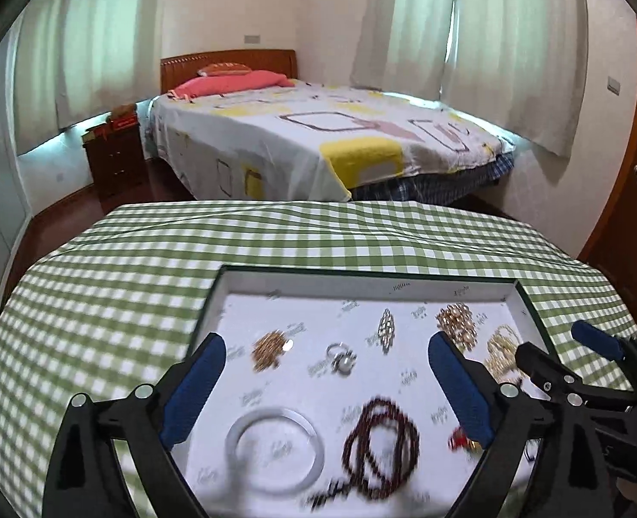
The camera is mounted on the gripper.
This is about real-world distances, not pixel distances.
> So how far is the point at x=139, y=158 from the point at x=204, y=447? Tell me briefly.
Around 204.0 cm.
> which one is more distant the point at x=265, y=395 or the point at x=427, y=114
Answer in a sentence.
It's the point at x=427, y=114.
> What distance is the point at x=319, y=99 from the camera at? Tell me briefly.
Roughly 101.4 cm from the viewpoint.
